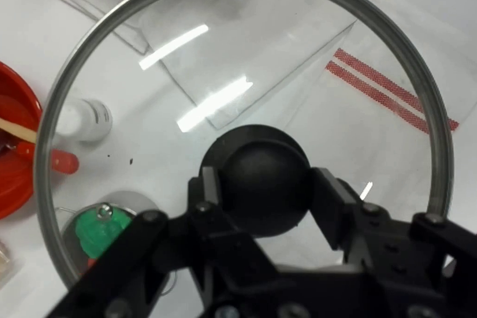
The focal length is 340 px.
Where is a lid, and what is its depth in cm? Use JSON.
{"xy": [248, 63], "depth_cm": 35.5}
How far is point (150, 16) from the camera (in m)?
0.36
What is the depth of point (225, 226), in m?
0.11
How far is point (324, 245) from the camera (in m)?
0.36
